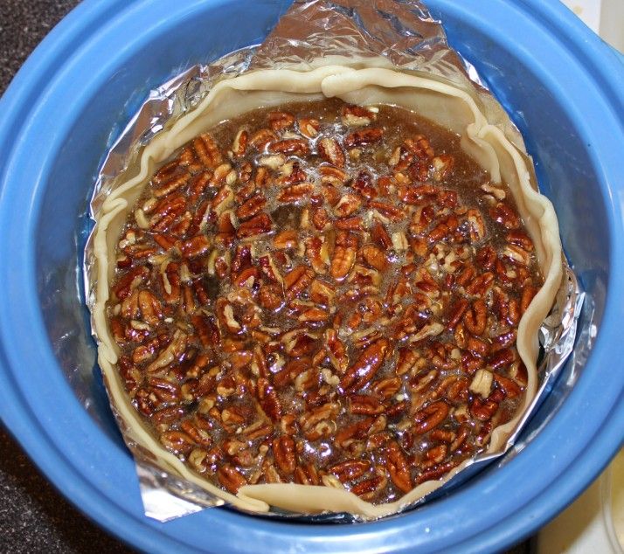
need width of the pecan pie at pixel (327, 294)
A rough figure will do. Answer in a sentence. -> The span of the pecan pie at pixel (327, 294) from edge to edge is 24 cm.
What's the depth of the pecan pie at pixel (327, 294) in this frame? A rough figure will do. Answer in a sentence. -> Seen from the camera, the pecan pie at pixel (327, 294) lies at a depth of 59 cm.
